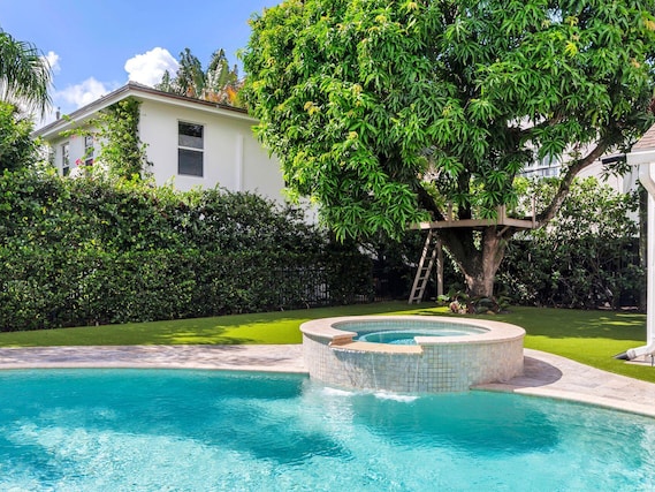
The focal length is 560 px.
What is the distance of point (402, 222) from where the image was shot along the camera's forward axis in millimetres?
11731

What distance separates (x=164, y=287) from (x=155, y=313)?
654mm

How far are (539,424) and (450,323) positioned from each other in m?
3.75

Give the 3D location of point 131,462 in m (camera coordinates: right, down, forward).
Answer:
(-1.74, 1.92, 5.01)

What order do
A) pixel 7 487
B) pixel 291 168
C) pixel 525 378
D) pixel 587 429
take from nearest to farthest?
pixel 7 487
pixel 587 429
pixel 525 378
pixel 291 168

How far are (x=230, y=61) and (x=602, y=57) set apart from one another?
3644cm

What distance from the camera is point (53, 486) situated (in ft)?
14.8

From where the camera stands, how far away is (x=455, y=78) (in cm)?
1204

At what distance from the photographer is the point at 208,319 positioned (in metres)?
13.7

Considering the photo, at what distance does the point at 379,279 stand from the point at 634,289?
780 centimetres

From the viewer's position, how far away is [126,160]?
17246 mm

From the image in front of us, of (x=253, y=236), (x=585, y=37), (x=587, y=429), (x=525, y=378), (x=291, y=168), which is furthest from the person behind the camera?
(x=253, y=236)

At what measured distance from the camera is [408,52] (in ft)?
37.0

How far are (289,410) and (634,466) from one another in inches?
138

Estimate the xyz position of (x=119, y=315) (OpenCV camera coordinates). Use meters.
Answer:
(-4.77, 1.58, 12.91)

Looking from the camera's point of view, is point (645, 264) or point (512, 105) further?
point (645, 264)

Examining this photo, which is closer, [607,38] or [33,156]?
[607,38]

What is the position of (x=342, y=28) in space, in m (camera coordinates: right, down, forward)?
(0.31, -4.53, 11.61)

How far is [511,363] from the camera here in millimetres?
7315

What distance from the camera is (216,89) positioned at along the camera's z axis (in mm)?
42744

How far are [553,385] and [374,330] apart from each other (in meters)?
3.30

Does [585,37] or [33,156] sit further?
[33,156]

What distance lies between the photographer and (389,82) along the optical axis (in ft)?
36.7
